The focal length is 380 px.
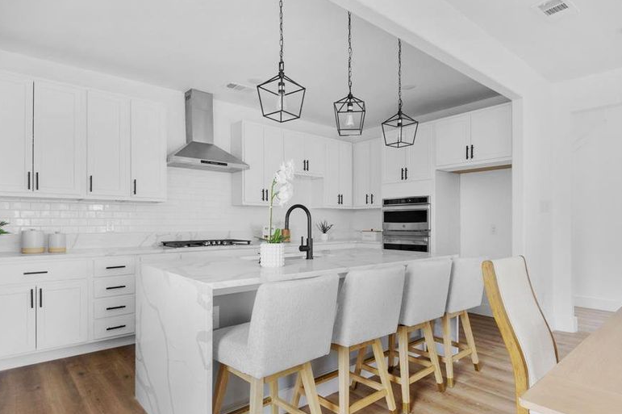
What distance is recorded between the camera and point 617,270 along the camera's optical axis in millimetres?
5010

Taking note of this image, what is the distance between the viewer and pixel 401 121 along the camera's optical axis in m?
3.07

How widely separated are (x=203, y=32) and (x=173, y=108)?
1.62 m

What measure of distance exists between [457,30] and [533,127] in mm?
1728

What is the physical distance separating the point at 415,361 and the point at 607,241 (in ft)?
13.3

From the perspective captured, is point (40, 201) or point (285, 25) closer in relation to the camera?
point (285, 25)

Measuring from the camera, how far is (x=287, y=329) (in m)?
1.64

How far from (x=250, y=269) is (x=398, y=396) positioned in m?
1.35

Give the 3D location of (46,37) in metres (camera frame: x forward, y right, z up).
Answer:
(3.29, -2.25, 1.44)

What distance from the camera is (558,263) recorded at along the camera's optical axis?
415 cm

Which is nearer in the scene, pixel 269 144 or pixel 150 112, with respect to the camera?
pixel 150 112

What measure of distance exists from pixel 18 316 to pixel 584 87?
19.0ft

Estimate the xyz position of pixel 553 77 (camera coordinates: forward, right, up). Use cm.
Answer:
(413, 261, 139)

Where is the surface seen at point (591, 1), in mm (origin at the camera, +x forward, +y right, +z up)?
(2717, 1984, 1453)

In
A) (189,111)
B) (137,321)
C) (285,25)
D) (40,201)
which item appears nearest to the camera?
(137,321)

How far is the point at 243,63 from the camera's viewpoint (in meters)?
3.83

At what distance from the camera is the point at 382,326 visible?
6.95 ft

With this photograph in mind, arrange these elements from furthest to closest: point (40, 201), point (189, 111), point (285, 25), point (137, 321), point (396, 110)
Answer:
1. point (396, 110)
2. point (189, 111)
3. point (40, 201)
4. point (285, 25)
5. point (137, 321)

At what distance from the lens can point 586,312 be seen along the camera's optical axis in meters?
4.93

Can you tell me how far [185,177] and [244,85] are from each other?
131 cm

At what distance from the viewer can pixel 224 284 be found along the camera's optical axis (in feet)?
5.70

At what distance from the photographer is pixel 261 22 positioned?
9.98 feet

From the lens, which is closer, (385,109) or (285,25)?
(285,25)
